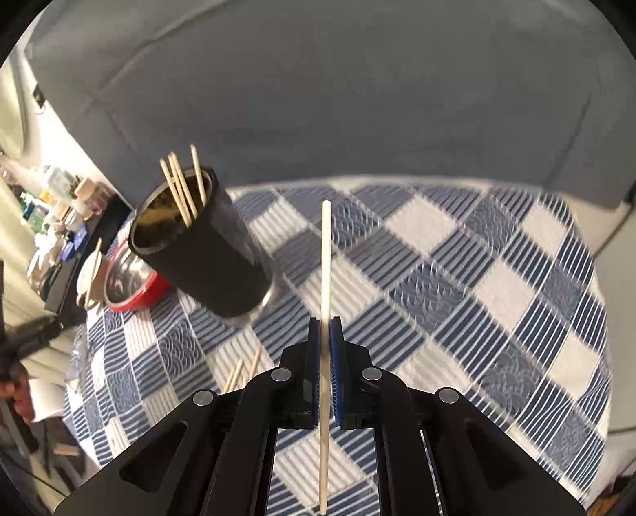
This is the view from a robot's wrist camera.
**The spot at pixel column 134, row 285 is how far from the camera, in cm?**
36.5 centimeters.

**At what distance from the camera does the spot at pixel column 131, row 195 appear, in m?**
0.494 meters.

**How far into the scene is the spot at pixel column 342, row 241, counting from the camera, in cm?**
33.3 centimeters.

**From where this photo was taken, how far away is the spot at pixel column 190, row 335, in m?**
0.306 meters.

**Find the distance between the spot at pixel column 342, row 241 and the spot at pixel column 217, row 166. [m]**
0.259 meters.

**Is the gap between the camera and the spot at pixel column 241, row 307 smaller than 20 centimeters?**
Nope.

